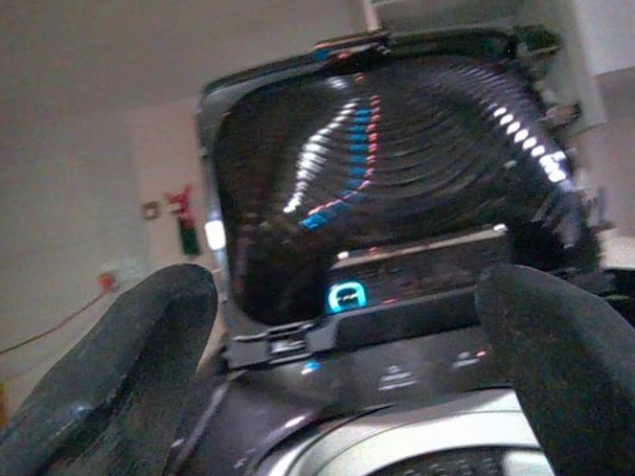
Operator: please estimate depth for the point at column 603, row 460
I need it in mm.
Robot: Approximately 63mm.
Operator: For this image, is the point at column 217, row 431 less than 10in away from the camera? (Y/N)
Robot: N
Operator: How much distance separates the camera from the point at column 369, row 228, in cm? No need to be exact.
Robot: Estimated at 52cm.
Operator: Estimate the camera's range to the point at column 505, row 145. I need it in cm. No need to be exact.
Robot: The depth is 53cm.
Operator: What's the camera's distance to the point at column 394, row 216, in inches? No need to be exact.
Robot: I'd say 20in.
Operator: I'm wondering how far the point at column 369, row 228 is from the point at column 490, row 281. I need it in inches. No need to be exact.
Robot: Just about 17in.
